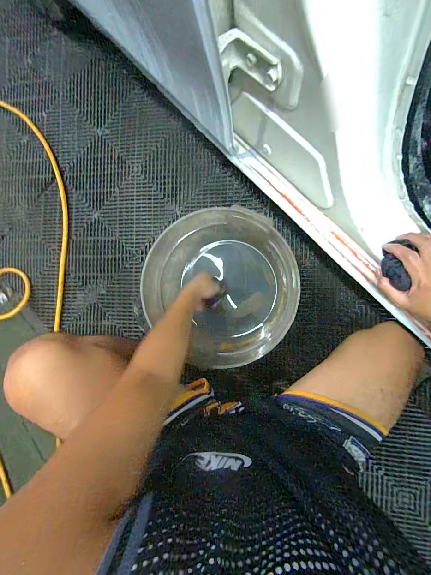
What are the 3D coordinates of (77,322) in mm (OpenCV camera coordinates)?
(-455, 115, 859)

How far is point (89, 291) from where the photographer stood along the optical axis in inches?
34.32

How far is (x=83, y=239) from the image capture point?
2.854 feet

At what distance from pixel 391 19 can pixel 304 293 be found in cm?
60.5

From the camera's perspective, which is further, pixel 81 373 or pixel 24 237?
pixel 24 237

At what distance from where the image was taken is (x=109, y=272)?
864 millimetres

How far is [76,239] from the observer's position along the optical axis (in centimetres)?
86.9

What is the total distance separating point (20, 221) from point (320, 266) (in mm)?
1016

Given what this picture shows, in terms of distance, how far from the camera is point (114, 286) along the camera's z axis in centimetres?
86.0

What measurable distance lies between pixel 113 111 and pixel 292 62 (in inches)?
30.91

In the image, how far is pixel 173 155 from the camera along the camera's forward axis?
2.745ft

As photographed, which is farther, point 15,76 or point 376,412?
point 15,76

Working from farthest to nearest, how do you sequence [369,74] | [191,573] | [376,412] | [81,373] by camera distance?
[376,412]
[81,373]
[369,74]
[191,573]

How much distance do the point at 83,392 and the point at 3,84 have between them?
3.844 feet

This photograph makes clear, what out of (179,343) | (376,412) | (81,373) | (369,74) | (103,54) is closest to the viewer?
(369,74)

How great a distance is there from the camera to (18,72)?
917mm

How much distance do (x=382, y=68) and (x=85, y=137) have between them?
0.907 m

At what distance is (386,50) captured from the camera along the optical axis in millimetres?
266

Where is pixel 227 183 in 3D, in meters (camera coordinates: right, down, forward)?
(0.038, -0.323, 0.809)

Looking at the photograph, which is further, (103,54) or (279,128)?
(103,54)

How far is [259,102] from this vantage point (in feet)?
1.316

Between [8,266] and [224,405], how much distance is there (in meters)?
0.903

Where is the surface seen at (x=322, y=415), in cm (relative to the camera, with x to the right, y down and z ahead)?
(20.2, 24.1, 49.2)
